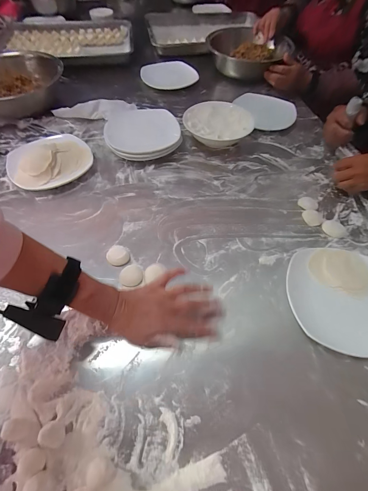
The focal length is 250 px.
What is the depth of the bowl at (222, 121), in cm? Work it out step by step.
Endpoints: (183, 124), (254, 124)
Actual span ≈ 18.8 cm
Span in the image = 254 - 183 = 71 px
Depth = focal length × actual span / span in the image = 250 × 18.8 / 71 = 66.2 cm
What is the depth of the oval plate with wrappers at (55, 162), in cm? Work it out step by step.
Endpoints: (7, 176), (90, 148)
Actual span ≈ 20.6 cm
Span in the image = √((90 - 7)² + (176 - 148)²) = 88 px
Depth = focal length × actual span / span in the image = 250 × 20.6 / 88 = 58.5 cm
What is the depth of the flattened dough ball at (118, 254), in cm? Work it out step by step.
Endpoints: (105, 256), (130, 256)
Actual span ≈ 4.6 cm
Span in the image = 130 - 105 = 25 px
Depth = focal length × actual span / span in the image = 250 × 4.6 / 25 = 46.0 cm
